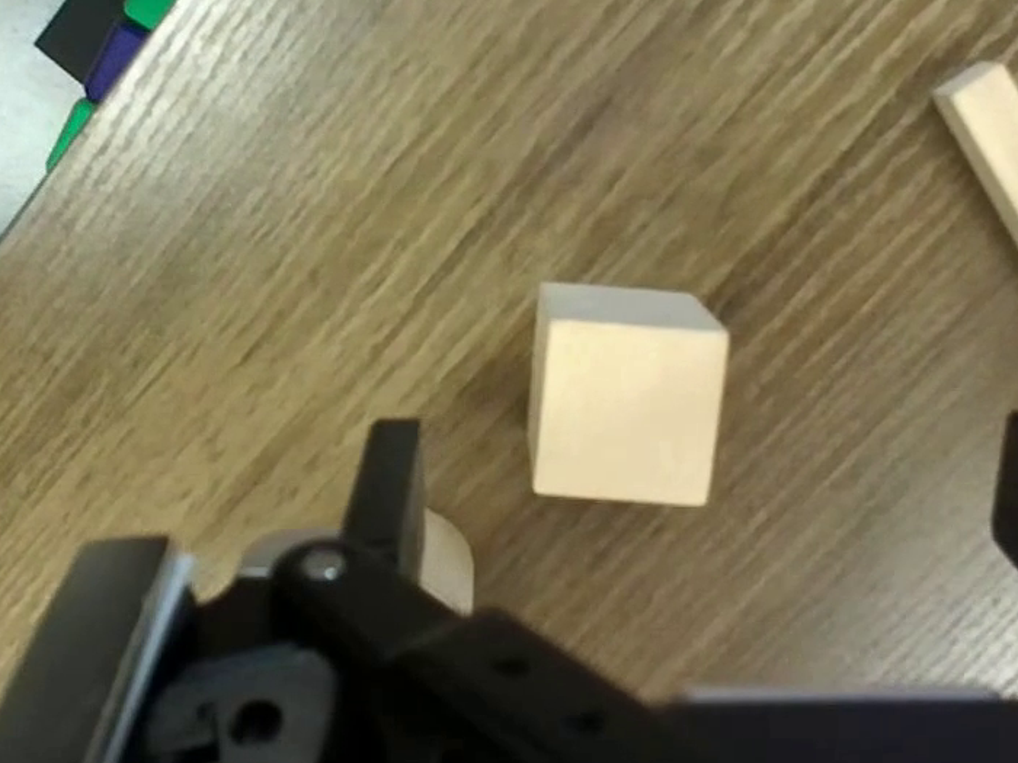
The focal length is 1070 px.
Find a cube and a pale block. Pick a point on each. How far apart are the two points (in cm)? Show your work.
Cube: pixel (627, 340), depth ≈ 17.4 cm
Pale block: pixel (982, 103), depth ≈ 18.3 cm
Offset in the image plane ≈ 7.4 cm
Depth offset = 18.3 − 17.4 = 0.9 cm
Distance = √(offset in the image plane² + depth offset²) = √(7.4² + 0.9²) = 7.5 cm
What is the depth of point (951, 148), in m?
0.196
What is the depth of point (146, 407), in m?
0.207
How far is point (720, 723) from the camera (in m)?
0.090
